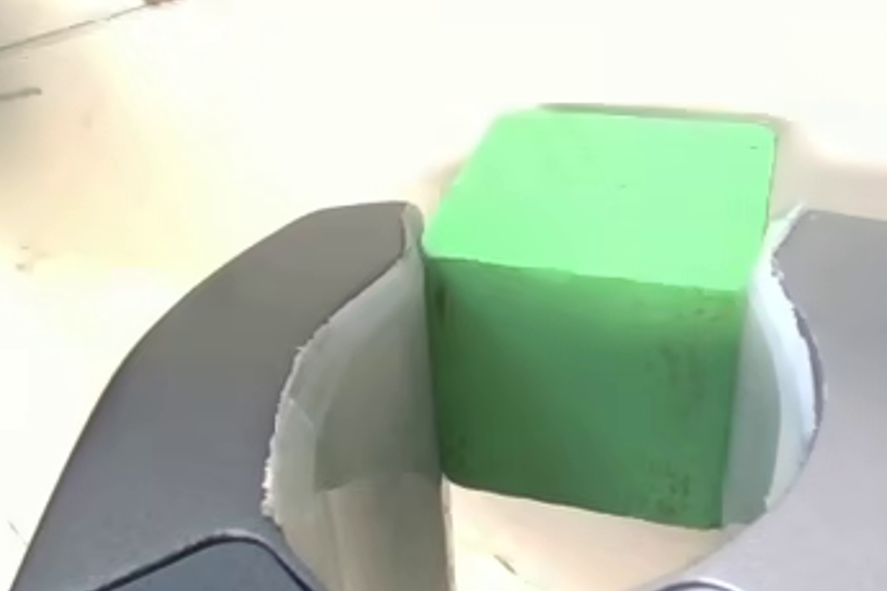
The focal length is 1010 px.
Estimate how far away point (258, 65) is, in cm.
17.5
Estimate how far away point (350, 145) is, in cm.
17.8
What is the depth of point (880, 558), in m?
0.06
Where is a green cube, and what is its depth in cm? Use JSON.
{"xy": [551, 327], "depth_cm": 11.4}
